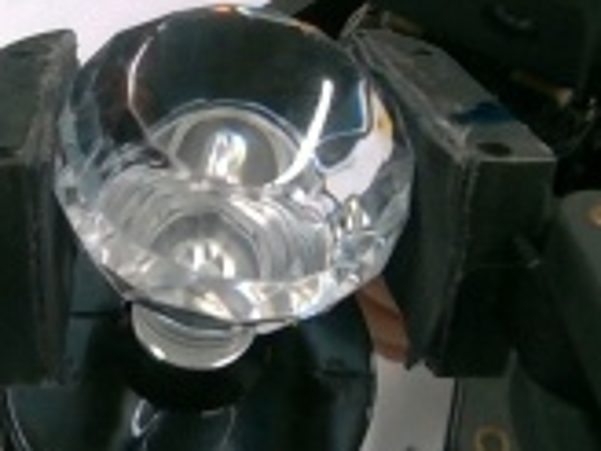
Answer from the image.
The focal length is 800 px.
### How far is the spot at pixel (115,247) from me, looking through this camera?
3.0 in.

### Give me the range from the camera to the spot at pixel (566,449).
2.7 in.

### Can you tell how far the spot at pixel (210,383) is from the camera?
3.9 in.

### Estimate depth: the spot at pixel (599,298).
2.6 in.

